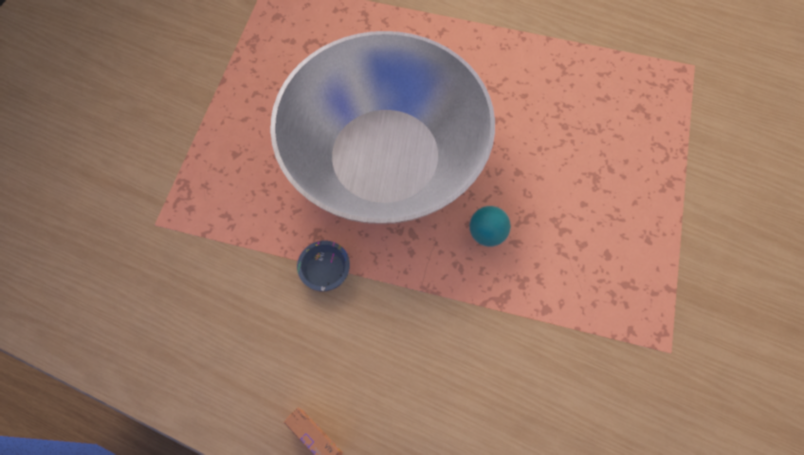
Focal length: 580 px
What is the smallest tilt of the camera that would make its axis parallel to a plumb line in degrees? 23°
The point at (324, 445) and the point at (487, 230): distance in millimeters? 235mm
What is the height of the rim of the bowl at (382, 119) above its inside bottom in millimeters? 66mm
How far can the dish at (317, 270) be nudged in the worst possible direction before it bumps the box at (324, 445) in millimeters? 106mm
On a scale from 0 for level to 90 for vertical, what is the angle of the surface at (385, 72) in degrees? 52°
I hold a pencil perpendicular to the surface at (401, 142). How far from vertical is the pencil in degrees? 0°
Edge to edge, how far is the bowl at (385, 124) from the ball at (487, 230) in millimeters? 27mm
